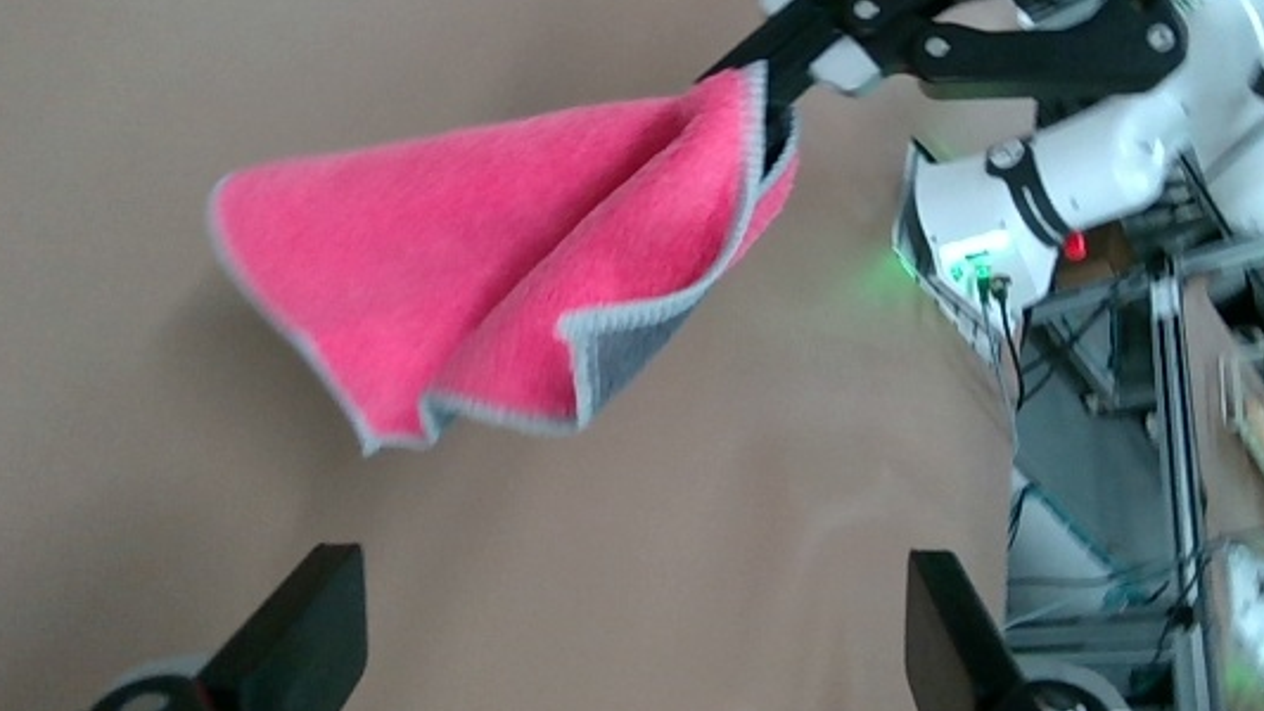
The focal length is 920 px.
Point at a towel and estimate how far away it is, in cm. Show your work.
Pixel: (496, 271)
Edges: (492, 127), (554, 432)
Span in the image = √((554 - 492)² + (432 - 127)²) = 311 px
True span ≈ 10.1 cm
Depth = focal length × true span / span in the image = 920 × 10.1 / 311 = 29.9 cm
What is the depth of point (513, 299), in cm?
26.9
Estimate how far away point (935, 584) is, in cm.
13.6
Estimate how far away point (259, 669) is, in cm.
11.4
